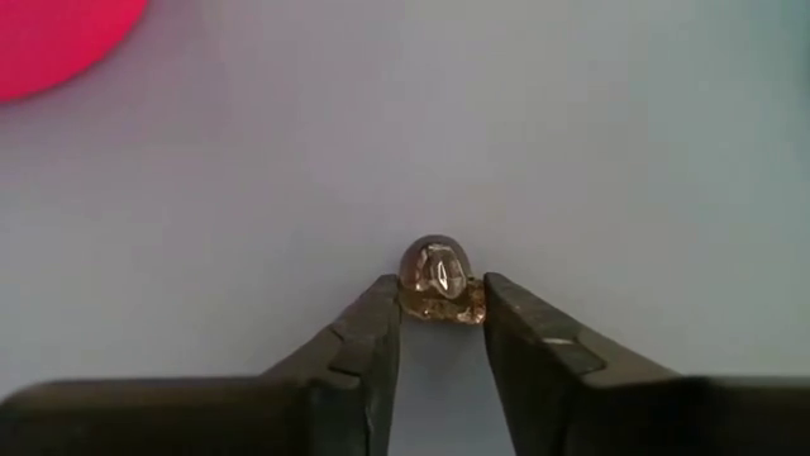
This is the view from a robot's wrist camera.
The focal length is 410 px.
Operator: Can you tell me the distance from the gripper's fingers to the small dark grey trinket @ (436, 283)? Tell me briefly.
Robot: 12 mm from the fingertips.
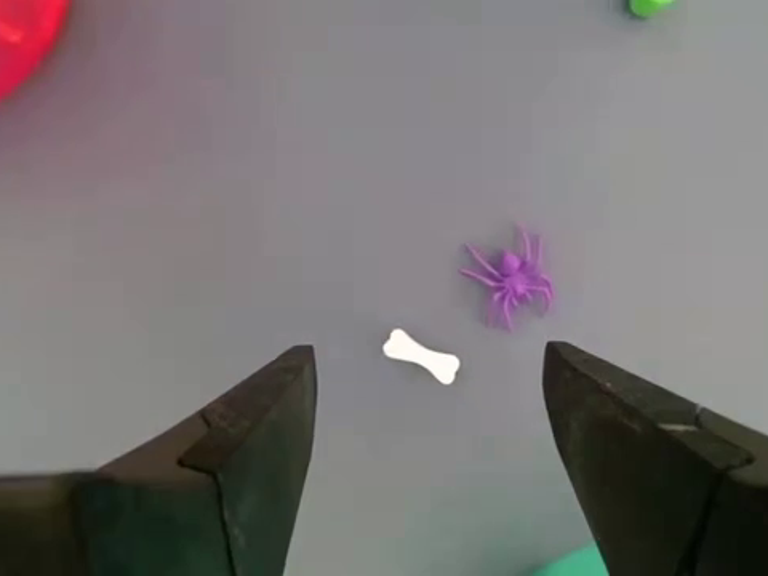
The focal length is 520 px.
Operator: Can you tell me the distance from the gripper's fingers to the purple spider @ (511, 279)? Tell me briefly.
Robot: 75 mm from the fingertips.
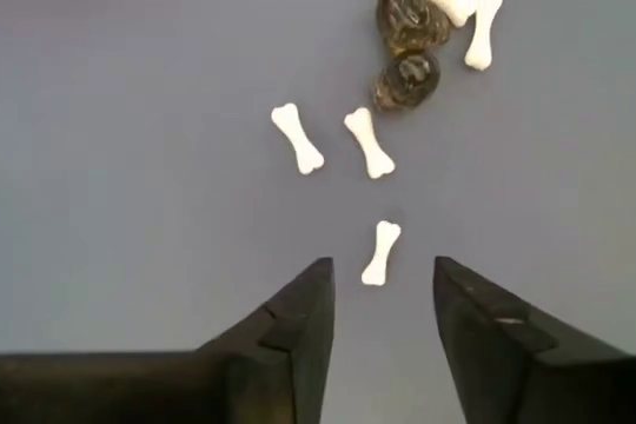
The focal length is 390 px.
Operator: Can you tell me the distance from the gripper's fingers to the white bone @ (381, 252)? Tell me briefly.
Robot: 36 mm from the fingertips.
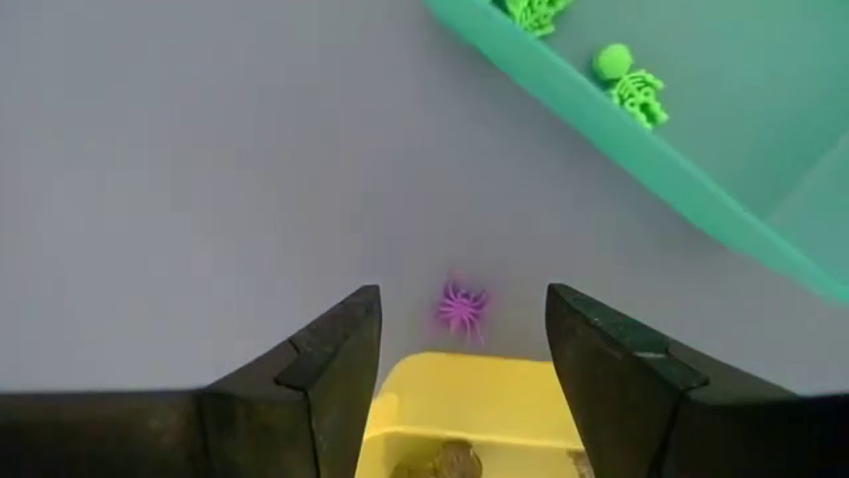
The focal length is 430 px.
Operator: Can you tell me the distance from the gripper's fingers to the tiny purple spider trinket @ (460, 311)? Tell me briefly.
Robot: 83 mm from the fingertips.
